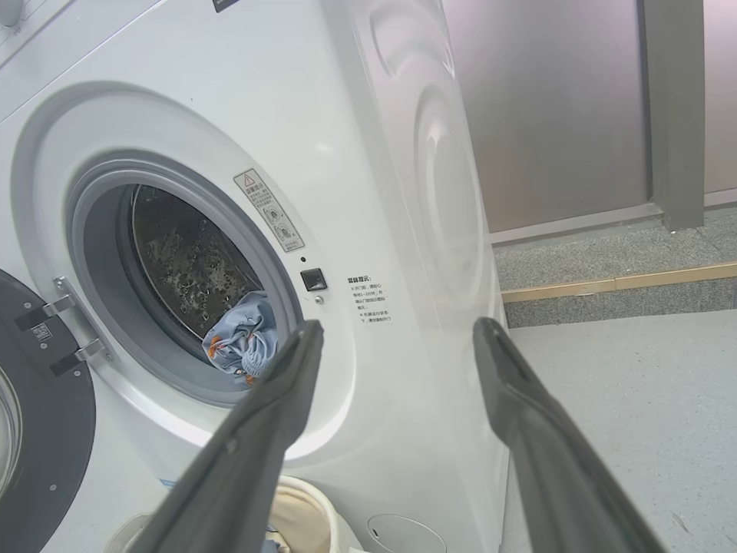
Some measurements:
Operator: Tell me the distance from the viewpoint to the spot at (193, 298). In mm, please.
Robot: 584 millimetres
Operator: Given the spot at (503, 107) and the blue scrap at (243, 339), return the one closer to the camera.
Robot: The blue scrap at (243, 339)
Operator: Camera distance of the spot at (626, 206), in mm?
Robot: 1052 millimetres
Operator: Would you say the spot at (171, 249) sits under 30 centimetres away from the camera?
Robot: No
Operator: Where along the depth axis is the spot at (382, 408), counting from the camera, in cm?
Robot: 39.9 centimetres
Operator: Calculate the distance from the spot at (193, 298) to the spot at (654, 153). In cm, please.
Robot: 117.2 centimetres
